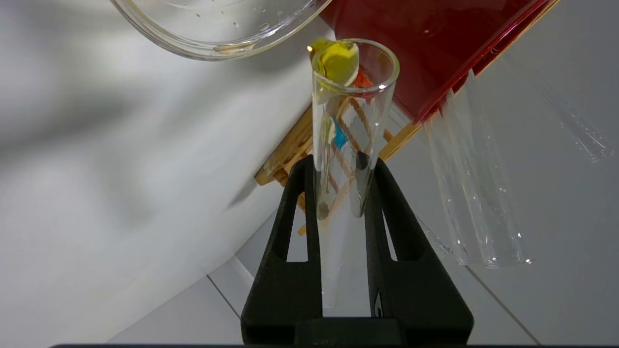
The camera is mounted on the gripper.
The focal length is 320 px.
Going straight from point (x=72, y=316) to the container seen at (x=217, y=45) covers 12.8 in.
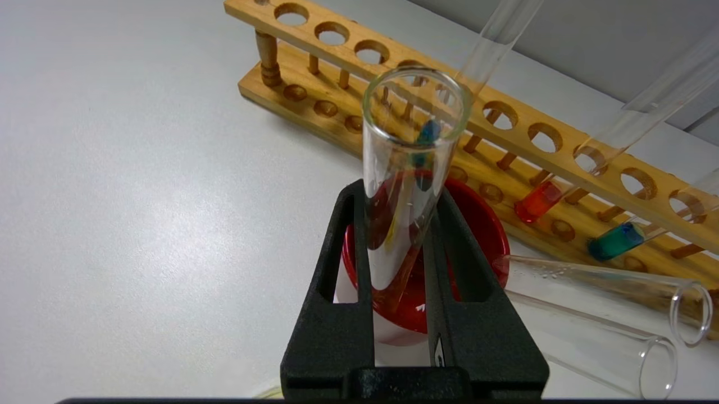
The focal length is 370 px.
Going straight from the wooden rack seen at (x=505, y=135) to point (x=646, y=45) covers 9.4 in.
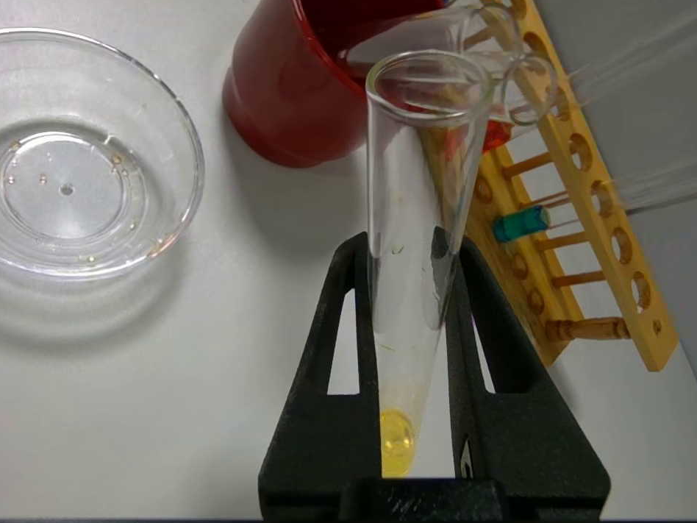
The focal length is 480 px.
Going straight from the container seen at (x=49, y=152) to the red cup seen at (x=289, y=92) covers 3.9 in.
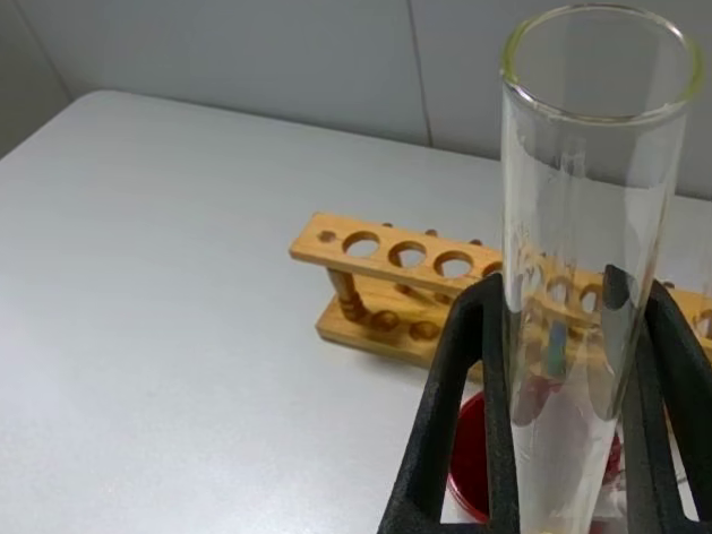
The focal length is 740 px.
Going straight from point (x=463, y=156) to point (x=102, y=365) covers 12.8 in.
